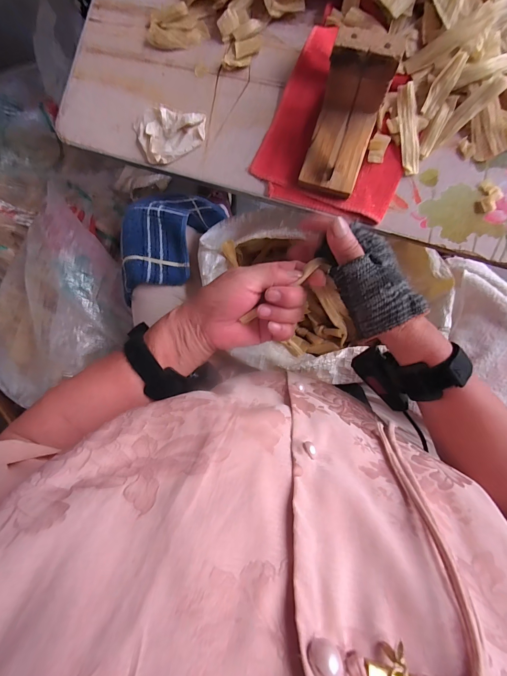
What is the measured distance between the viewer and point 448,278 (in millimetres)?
390

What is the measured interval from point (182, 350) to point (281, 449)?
0.142 m

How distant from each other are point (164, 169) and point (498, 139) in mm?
367

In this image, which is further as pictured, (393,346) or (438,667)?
(393,346)

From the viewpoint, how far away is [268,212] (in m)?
0.439

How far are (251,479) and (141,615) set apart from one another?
0.071 meters

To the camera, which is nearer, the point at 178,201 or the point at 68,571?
the point at 68,571

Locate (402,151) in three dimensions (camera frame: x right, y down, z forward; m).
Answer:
(0.162, -0.203, 0.324)

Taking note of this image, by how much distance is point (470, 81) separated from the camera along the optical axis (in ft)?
0.999

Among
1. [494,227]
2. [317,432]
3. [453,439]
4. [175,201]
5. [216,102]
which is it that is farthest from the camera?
[175,201]

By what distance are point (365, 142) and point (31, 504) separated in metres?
0.405

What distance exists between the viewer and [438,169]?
32.6 cm

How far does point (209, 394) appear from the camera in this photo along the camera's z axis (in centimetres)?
22.3

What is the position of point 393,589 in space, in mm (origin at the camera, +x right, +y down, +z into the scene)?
(64, 114, 136)

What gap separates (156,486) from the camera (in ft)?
0.515

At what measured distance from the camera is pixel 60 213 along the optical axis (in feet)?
1.621

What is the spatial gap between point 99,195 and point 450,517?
0.644 m

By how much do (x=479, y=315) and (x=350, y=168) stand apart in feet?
0.850

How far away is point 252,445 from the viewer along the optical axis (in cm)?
18.1

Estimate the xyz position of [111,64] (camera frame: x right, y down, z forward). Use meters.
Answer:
(-0.174, -0.335, 0.366)

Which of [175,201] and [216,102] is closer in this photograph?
[216,102]

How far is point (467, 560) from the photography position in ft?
0.529

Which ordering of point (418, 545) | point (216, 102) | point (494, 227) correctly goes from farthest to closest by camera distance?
point (216, 102) → point (494, 227) → point (418, 545)
